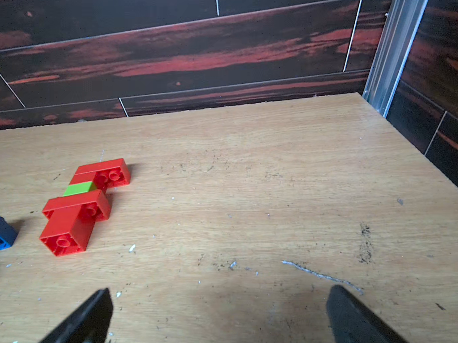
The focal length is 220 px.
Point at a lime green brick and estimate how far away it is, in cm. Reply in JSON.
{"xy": [79, 188], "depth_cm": 27.4}
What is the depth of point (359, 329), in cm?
7.4
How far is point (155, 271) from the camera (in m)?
0.217
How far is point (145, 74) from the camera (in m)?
0.431
